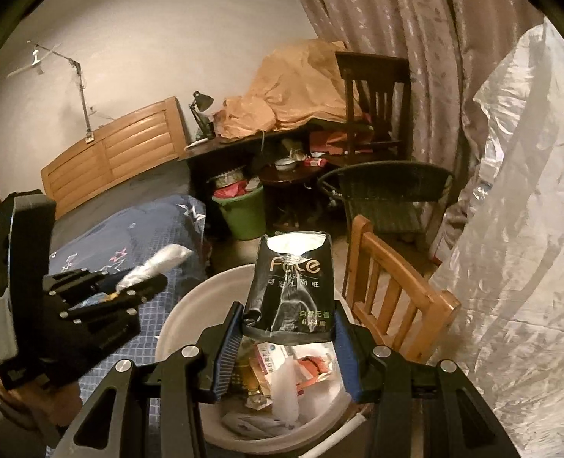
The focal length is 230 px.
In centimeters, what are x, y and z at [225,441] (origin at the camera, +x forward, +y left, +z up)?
(13.5, 5.2, -18.6)

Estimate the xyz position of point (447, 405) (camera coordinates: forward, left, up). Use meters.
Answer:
(0.039, -0.048, -0.050)

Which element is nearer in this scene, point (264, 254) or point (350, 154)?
point (264, 254)

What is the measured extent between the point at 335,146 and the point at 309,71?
505 mm

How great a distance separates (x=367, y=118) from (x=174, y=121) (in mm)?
1459

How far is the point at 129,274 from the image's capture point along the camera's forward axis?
0.608 feet

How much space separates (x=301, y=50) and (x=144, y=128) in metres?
1.337

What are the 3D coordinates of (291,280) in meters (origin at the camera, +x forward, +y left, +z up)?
(0.113, -0.005, -0.025)

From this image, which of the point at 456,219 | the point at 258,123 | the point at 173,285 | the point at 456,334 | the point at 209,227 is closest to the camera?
the point at 456,334

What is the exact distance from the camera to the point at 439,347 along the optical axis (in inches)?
12.71

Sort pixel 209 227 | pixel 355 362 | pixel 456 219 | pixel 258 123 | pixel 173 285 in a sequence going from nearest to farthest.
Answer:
1. pixel 355 362
2. pixel 173 285
3. pixel 456 219
4. pixel 258 123
5. pixel 209 227

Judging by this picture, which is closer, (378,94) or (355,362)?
(355,362)

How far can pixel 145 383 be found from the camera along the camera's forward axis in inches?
2.18

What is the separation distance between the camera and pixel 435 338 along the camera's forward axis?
227 millimetres

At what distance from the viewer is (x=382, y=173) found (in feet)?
1.940

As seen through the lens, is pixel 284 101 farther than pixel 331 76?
Yes

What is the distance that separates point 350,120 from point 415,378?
1076 mm

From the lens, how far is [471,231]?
25.6 centimetres

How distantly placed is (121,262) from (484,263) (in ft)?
2.433

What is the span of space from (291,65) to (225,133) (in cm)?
65.7

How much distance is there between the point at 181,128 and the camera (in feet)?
5.412

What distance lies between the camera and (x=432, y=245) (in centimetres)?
96.9

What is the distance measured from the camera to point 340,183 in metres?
0.676
